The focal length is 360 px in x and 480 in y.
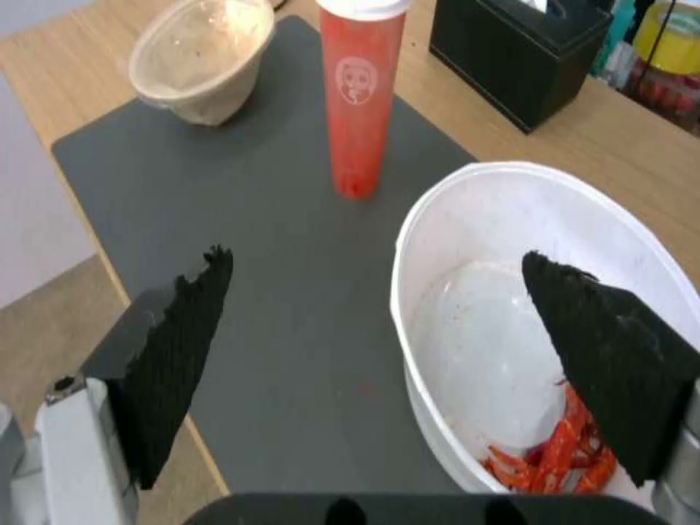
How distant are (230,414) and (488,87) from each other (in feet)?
1.549

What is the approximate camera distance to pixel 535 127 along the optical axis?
19.36 inches

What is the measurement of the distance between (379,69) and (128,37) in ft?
1.523

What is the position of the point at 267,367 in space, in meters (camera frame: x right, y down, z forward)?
(-0.076, 0.071, 0.324)

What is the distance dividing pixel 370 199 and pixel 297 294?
0.420 feet

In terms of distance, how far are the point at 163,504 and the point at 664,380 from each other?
1.112 meters

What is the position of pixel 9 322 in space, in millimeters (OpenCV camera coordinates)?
(-1043, 134, 1070)

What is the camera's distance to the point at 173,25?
18.10 inches

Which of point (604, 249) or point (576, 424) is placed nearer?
point (576, 424)

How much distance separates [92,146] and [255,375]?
32.2cm

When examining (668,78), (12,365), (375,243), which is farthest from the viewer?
(12,365)

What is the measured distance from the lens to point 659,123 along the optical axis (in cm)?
52.2

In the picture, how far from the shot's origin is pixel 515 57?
465mm

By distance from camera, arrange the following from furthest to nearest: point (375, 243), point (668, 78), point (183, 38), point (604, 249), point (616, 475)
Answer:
point (668, 78), point (183, 38), point (375, 243), point (604, 249), point (616, 475)

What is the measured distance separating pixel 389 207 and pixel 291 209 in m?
0.114

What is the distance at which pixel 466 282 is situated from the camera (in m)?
0.369

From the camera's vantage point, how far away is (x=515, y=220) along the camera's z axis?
0.348 m

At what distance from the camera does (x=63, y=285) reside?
1129mm

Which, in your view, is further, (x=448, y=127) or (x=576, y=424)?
(x=448, y=127)

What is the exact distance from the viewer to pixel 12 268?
1.065 m

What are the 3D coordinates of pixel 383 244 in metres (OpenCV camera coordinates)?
(0.036, -0.016, 0.392)

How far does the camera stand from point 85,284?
1134 mm

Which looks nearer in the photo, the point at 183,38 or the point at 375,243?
the point at 375,243
